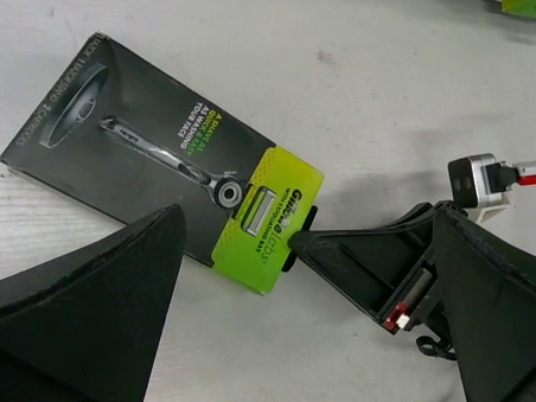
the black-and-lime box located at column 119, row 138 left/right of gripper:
Left.
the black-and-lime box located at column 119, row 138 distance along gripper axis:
10.8 cm.
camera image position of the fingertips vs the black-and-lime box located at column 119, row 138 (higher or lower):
Lower.
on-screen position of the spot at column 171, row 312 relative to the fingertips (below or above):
Below.
